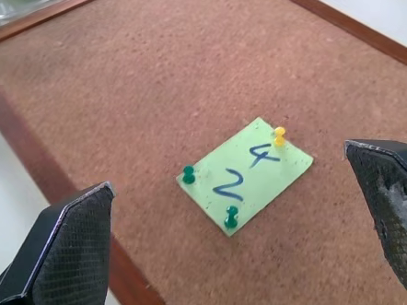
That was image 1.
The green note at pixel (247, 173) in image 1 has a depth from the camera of 24.2 cm.
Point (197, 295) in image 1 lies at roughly 19.6 cm from the camera.
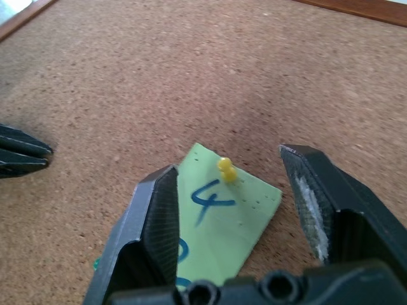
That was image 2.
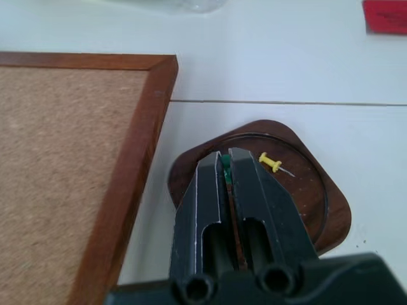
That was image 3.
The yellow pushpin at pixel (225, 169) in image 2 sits 12.5 cm from the camera.
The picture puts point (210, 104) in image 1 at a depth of 27.6 cm.
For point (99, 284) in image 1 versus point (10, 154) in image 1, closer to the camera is point (99, 284) in image 1.
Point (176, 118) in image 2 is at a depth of 15.4 cm.
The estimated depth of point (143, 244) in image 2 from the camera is 6.5 cm.
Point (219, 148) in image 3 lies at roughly 16.7 cm from the camera.
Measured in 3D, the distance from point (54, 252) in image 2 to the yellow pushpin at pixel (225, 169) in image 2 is 9.4 cm.
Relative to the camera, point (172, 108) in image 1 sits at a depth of 27.1 cm.
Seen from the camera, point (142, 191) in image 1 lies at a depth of 22.9 cm.
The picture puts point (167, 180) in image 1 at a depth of 23.5 cm.
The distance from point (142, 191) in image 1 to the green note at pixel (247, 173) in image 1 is 7.0 cm.
